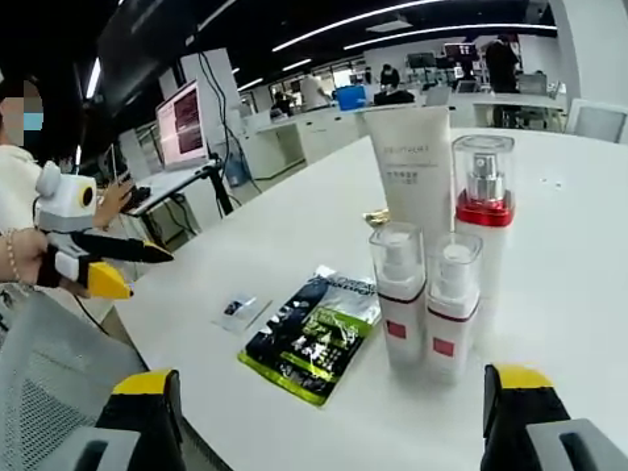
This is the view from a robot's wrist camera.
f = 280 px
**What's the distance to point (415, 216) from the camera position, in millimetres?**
190 millimetres

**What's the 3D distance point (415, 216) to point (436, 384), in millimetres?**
133 millimetres

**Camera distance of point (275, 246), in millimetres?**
465 millimetres

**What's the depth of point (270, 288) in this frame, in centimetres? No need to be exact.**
36 centimetres

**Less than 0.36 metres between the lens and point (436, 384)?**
yes

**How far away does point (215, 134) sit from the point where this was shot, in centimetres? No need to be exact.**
389 centimetres

